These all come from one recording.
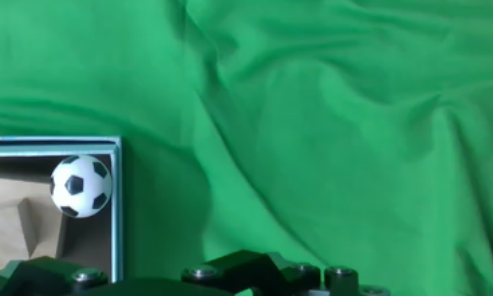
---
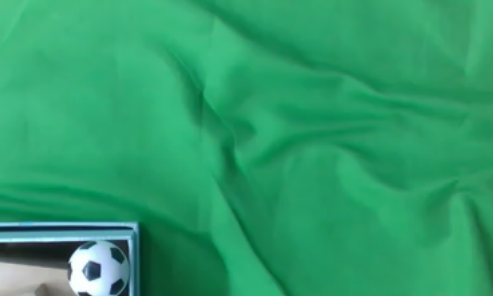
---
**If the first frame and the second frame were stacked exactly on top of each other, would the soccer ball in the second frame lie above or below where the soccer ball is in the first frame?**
Below

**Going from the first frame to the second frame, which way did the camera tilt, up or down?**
Up

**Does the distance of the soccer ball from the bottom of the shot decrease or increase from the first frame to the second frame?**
Decrease

